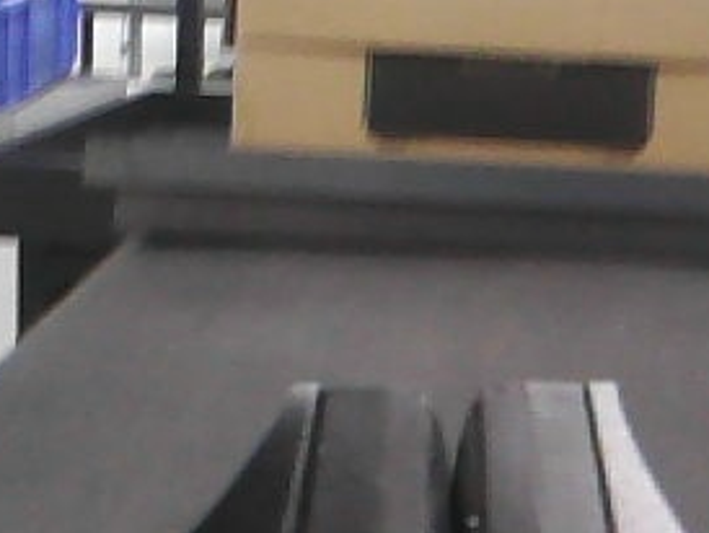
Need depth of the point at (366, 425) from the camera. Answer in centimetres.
The point at (366, 425) sits about 10.3 centimetres away.

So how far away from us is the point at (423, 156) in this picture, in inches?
It's roughly 40.6 inches from the lens.

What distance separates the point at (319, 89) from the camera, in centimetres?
Looks like 102.1 centimetres.

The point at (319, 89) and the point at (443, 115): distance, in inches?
Approximately 4.1 inches.

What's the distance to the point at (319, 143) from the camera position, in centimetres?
Roughly 103.3 centimetres from the viewpoint.

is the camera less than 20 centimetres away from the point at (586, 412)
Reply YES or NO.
YES

